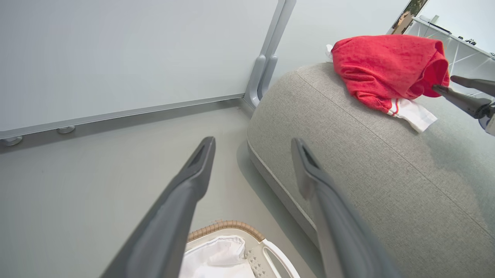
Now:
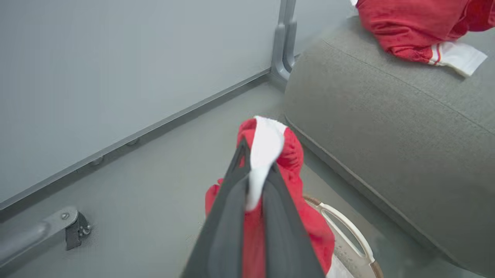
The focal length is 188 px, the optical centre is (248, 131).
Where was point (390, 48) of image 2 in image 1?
[355, 92]
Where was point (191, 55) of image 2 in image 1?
[164, 54]
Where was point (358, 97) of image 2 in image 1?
[320, 131]
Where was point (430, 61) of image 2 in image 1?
[389, 111]
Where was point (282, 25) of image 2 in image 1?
[263, 57]
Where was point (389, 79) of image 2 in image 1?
[351, 120]
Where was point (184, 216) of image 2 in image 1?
[98, 232]
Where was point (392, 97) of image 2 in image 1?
[351, 138]
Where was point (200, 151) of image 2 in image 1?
[145, 159]
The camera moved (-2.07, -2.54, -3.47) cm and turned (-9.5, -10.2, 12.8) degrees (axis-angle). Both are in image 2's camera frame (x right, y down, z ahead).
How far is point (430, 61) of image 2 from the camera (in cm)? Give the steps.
In image 1: (389, 111)
Lens distortion: too large to triangulate
Depth ≈ 28.5 cm
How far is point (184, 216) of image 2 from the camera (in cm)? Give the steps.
In image 1: (98, 232)
Lens distortion: too large to triangulate
Depth ≈ 46.6 cm
